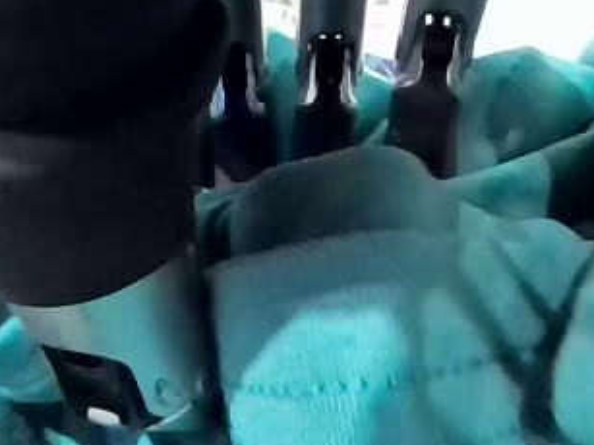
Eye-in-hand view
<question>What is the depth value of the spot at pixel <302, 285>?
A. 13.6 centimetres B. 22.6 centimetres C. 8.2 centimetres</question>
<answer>C.</answer>
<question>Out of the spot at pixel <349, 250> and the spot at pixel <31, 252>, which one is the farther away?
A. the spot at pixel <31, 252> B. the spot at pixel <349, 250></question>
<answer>B.</answer>
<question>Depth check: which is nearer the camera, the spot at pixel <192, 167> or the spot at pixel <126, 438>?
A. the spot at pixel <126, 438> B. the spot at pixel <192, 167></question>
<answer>B.</answer>
